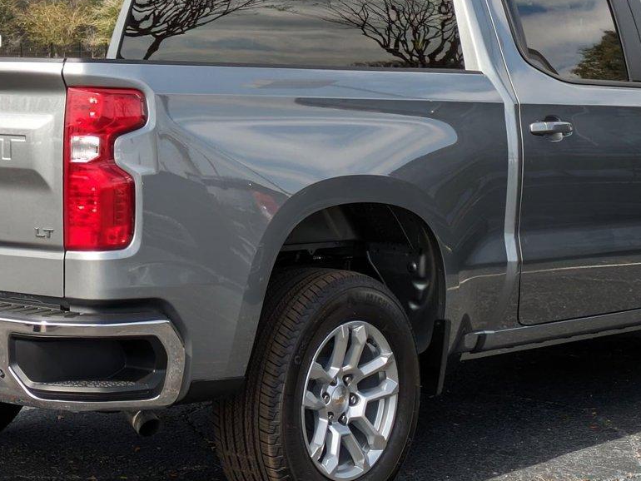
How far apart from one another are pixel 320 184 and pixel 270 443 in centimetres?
80

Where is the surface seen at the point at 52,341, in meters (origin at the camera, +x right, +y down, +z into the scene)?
(-0.73, 0.27, 4.17)

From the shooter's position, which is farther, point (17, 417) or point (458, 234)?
point (17, 417)

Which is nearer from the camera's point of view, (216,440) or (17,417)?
(216,440)

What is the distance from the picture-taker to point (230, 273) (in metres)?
4.46

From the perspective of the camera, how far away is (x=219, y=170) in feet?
14.5

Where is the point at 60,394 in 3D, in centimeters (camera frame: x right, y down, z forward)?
(-71, 42, 419)

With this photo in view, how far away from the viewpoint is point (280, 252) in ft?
16.2

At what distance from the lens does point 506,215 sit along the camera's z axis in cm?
549

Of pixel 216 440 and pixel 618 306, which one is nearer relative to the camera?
pixel 216 440

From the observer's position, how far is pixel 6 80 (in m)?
4.20

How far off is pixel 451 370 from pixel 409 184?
2.65 meters

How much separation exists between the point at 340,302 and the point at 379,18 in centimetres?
130

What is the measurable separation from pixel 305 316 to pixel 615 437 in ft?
6.71

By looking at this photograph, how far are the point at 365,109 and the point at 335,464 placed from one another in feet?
3.73

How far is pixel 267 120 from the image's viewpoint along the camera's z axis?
4604 millimetres

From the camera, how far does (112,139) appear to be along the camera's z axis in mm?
4141

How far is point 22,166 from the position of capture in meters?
4.19

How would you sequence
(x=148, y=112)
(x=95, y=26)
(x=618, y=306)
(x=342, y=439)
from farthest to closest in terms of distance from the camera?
(x=95, y=26), (x=618, y=306), (x=342, y=439), (x=148, y=112)

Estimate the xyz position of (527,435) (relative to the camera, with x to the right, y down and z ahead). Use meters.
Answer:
(0.83, 0.78, 6.23)

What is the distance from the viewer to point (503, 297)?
5.53 metres

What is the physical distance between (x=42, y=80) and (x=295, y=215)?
0.92 m

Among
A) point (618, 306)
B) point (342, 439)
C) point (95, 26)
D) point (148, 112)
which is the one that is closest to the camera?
point (148, 112)
